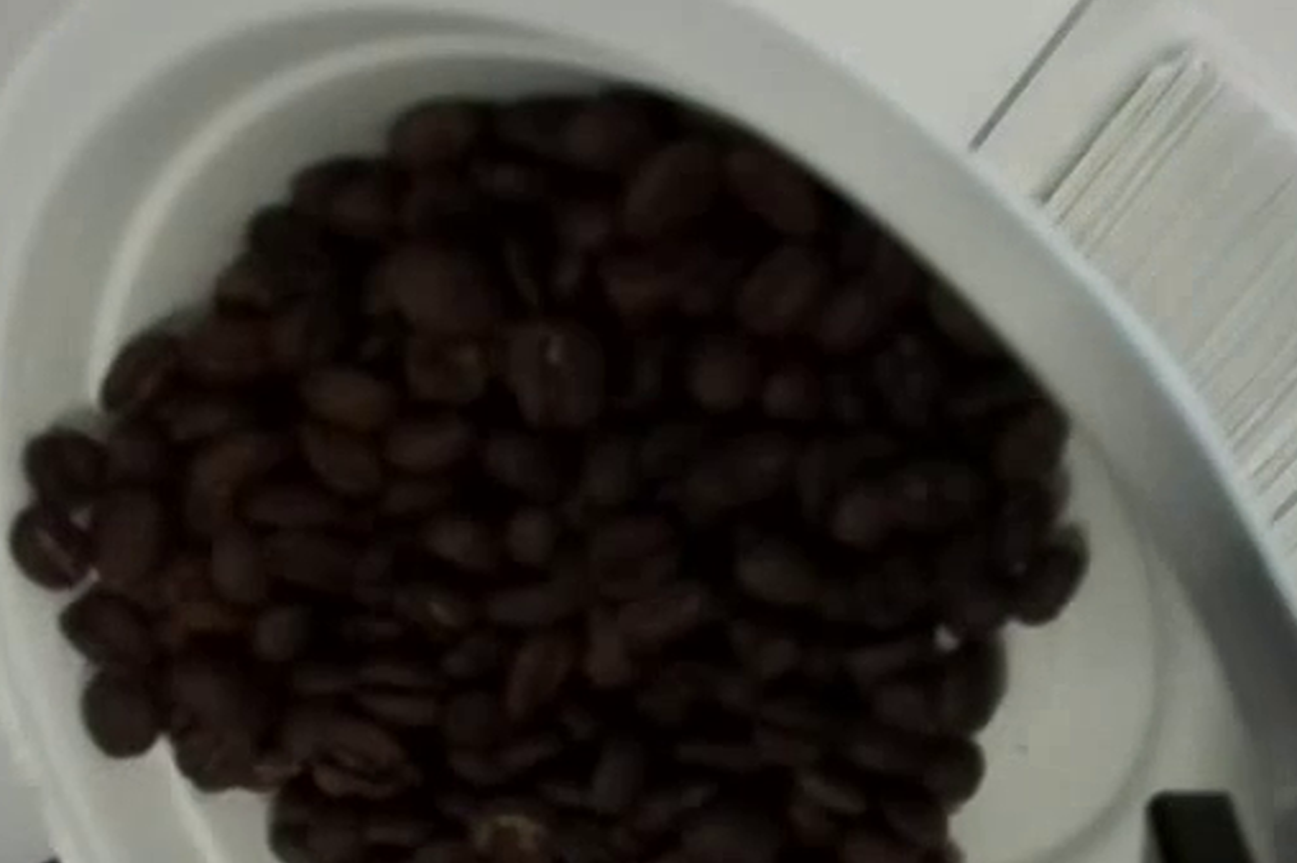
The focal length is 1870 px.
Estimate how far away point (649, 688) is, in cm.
18.6
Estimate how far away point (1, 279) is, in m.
0.169
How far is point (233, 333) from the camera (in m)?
0.174
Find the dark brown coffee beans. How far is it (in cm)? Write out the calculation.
Pixel: (550, 552)
Endpoints: (219, 274), (957, 851)
Size in the image = sqrt((957 - 219)^2 + (851 - 274)^2) = 937 px
True size: about 9.0 cm
Depth = focal length * true size / size in the image = 1870 * 9.0 / 937 = 18.0 cm
